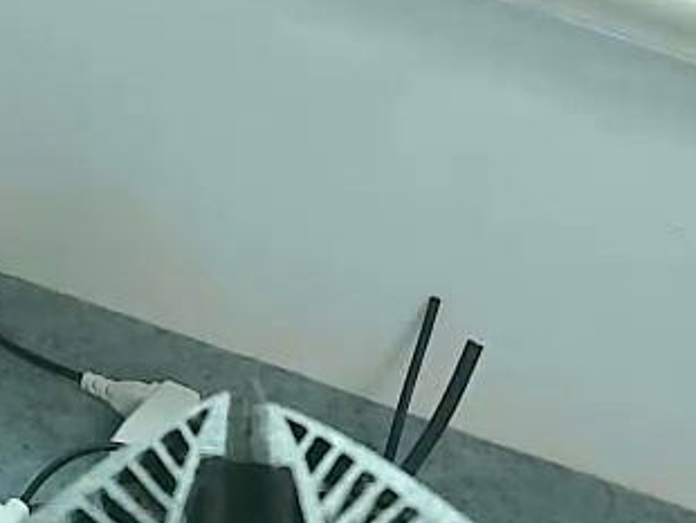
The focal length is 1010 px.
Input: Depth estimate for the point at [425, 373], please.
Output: 20.7 in.
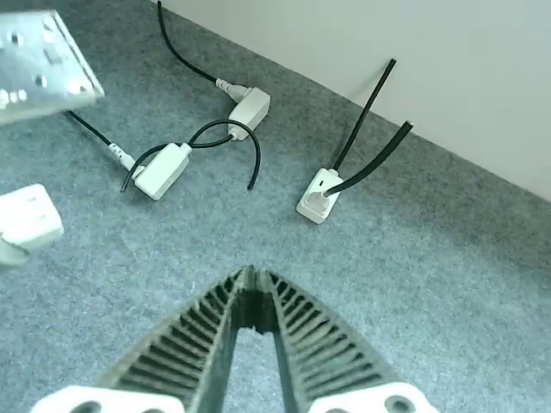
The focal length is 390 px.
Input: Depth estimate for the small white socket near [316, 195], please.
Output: 14.4 in.
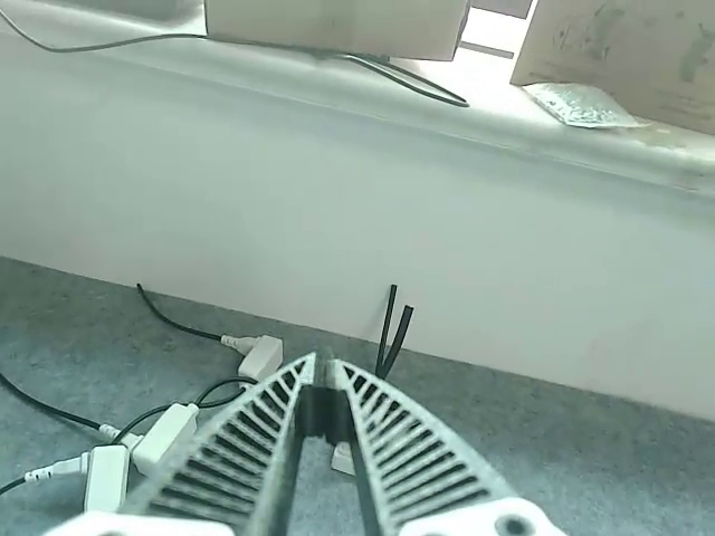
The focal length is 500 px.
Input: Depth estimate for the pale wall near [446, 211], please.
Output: 16.8 in.
